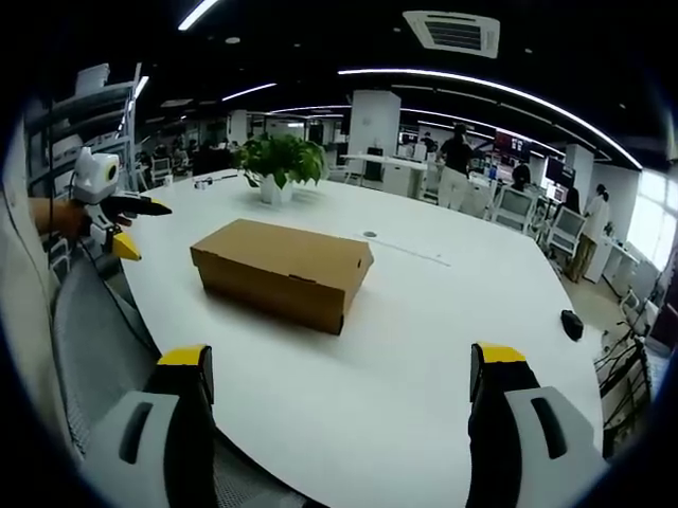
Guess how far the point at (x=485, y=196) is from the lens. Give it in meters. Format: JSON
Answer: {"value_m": 2.484}
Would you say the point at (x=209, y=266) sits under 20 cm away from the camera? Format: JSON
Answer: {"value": false}
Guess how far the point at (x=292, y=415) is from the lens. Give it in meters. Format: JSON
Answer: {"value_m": 0.205}
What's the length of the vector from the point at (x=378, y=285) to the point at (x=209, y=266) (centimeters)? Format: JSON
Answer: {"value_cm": 33.0}
